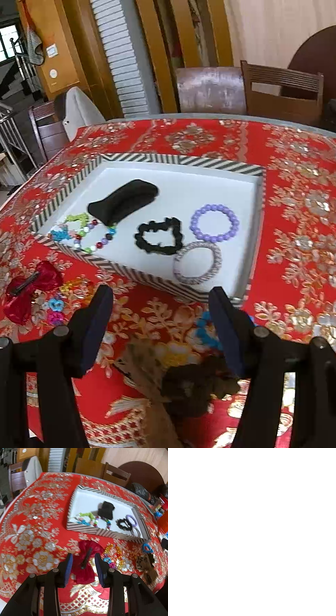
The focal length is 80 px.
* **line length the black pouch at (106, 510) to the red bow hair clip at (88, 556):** 16.4 centimetres
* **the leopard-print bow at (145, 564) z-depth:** 18.5 centimetres
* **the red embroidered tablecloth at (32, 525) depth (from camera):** 19.9 centimetres
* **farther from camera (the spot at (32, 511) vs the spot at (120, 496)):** the spot at (120, 496)
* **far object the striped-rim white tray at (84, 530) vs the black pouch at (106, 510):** the black pouch
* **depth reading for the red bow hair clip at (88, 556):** 16.9 centimetres
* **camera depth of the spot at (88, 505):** 29.6 centimetres
